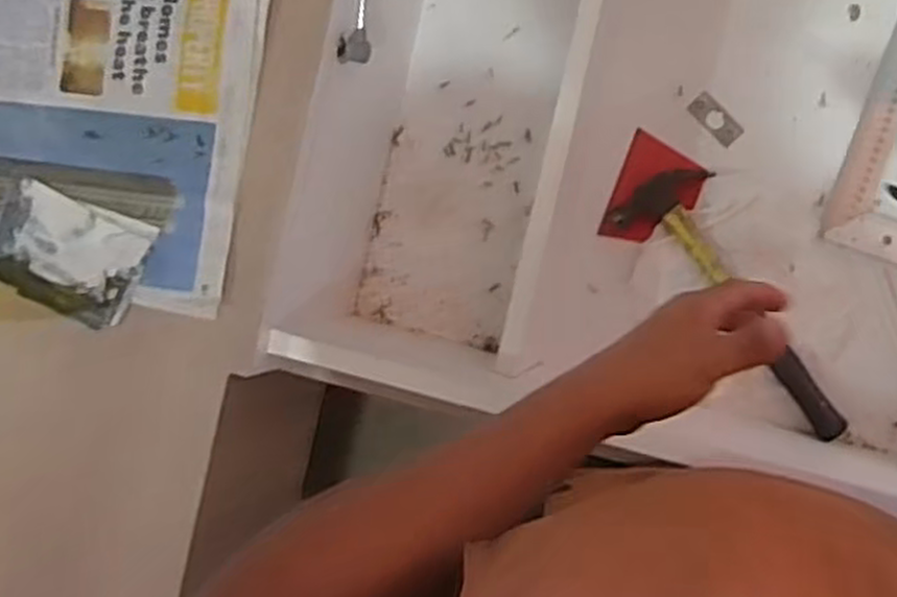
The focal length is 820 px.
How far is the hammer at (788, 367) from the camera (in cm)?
77.7
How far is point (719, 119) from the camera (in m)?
0.804
